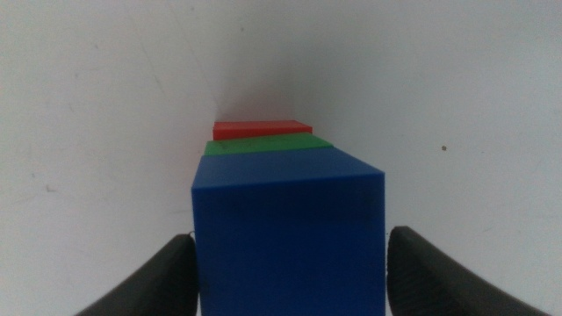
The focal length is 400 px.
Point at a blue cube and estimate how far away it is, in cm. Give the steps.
Location: (290, 204)
Edge pixels: (196, 233), (384, 231)
Size in pixels = √((384 - 196)² + (233 - 231)²) = 188 px
Real size ≈ 5.3 cm
Depth = focal length · real size / size in pixels = 400 · 5.3 / 188 = 11.3 cm
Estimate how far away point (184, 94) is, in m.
0.232
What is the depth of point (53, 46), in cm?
21.8
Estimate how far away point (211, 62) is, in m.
0.230
